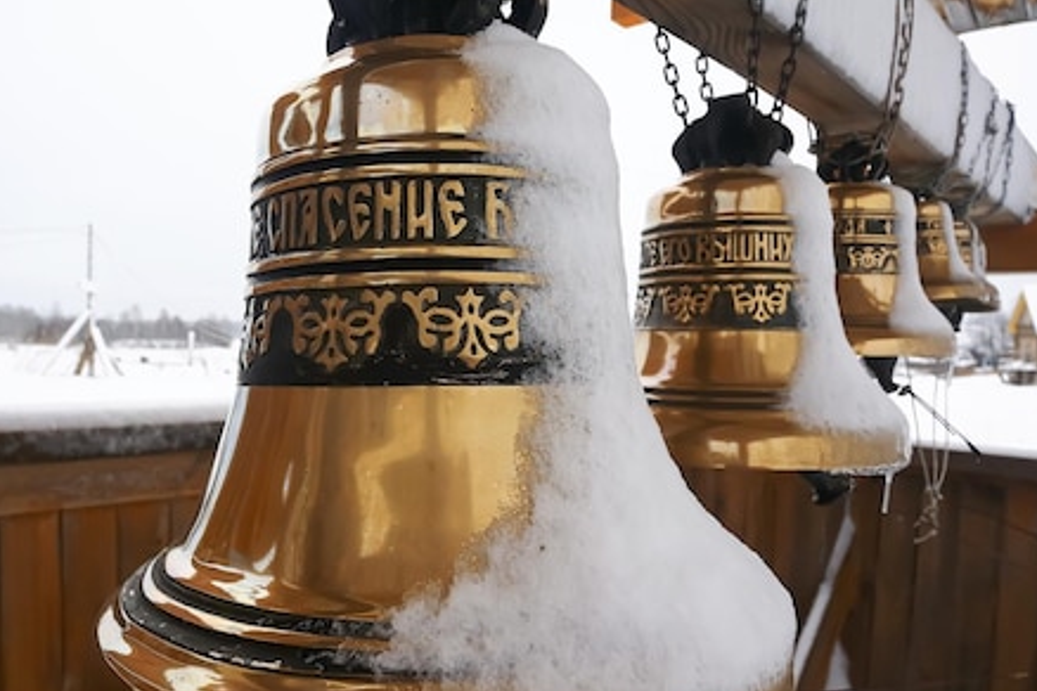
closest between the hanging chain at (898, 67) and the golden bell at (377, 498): the golden bell
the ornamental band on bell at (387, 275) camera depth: 75.5 centimeters
